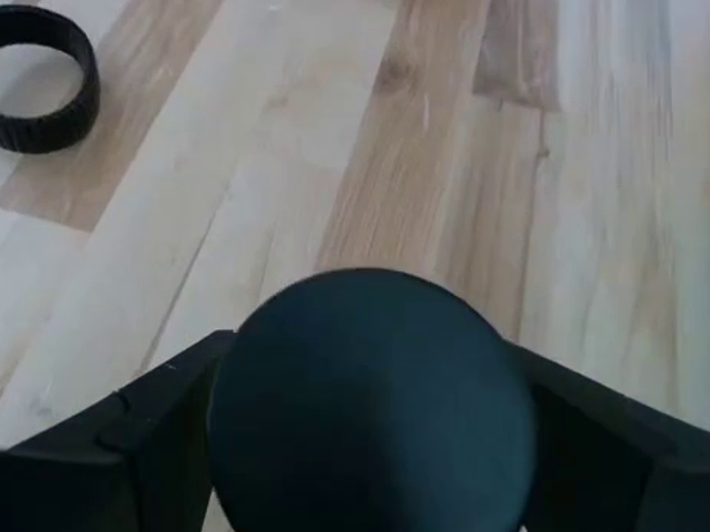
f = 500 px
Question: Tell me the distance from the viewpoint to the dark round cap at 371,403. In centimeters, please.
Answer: about 7.0 centimeters

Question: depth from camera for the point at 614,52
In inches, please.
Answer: about 9.9 inches

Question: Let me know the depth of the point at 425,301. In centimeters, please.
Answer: about 7.5 centimeters

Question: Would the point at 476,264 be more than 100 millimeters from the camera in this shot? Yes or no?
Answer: yes

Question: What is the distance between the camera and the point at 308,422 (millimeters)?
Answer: about 68 millimeters

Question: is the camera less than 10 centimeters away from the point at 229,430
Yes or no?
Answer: yes

